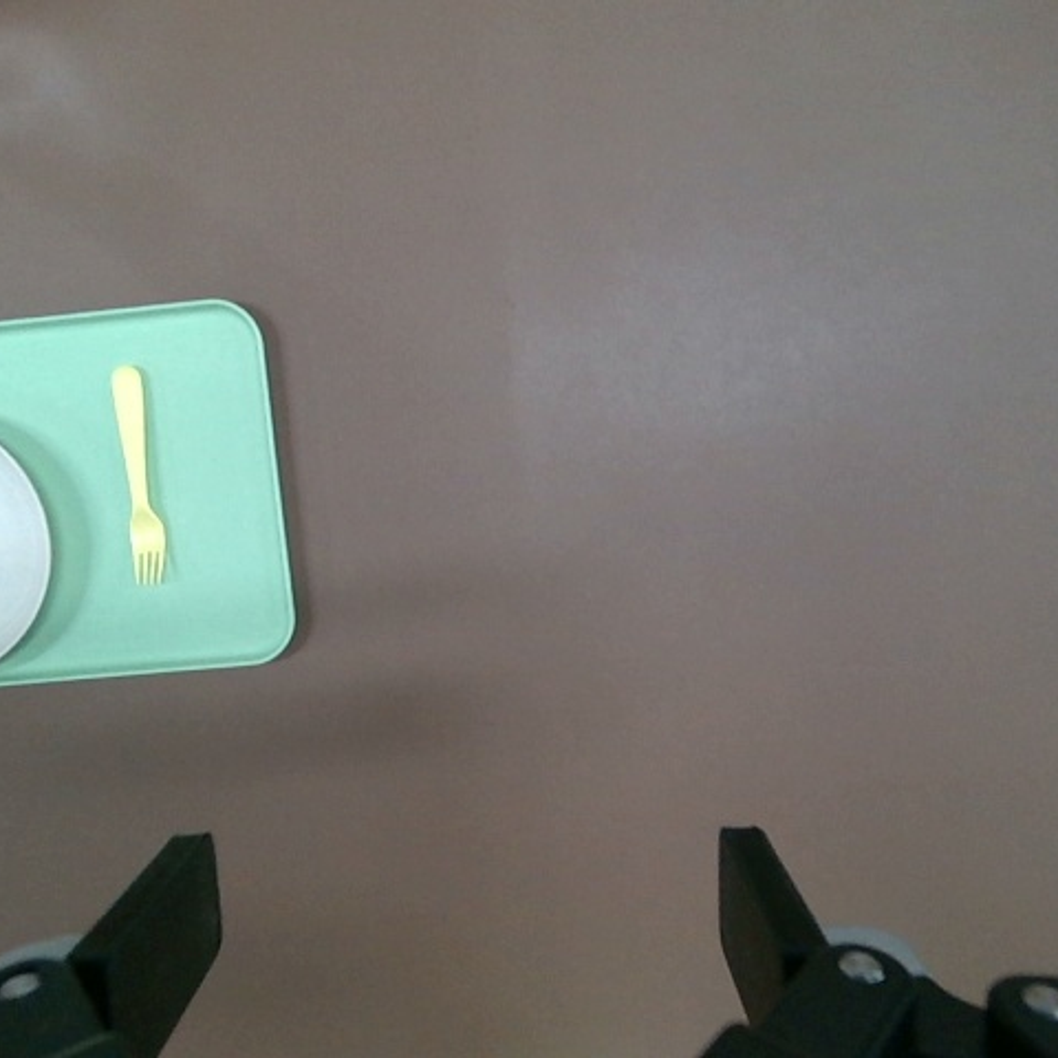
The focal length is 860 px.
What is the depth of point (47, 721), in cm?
64.3
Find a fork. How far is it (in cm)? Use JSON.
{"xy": [146, 527], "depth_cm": 62.4}
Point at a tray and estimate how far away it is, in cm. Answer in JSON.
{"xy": [27, 380], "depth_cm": 61.8}
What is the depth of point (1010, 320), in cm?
59.3
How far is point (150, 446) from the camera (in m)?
0.619
